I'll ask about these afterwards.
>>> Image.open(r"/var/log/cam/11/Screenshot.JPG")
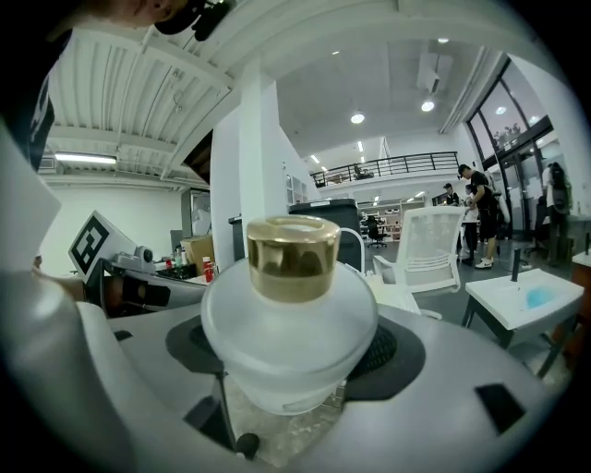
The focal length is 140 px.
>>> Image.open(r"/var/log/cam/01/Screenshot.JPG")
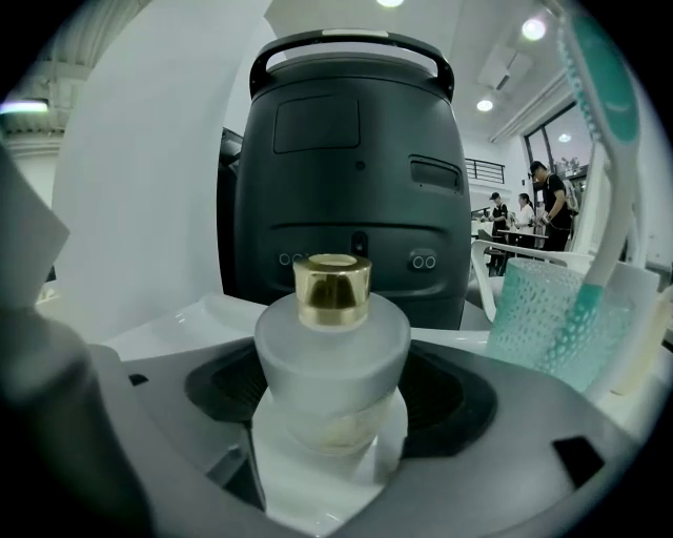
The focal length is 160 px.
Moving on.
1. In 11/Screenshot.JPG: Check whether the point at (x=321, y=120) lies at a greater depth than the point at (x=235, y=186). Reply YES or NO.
YES
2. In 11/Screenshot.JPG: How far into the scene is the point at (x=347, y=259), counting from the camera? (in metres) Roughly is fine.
0.9 metres
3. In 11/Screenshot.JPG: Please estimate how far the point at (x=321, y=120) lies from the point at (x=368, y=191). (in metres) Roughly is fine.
3.1 metres
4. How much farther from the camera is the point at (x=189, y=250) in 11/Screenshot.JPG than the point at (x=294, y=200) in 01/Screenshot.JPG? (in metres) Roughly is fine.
1.1 metres
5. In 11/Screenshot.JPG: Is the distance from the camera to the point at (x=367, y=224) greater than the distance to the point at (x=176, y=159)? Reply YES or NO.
YES
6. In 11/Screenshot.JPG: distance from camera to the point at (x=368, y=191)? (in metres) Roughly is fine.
4.8 metres
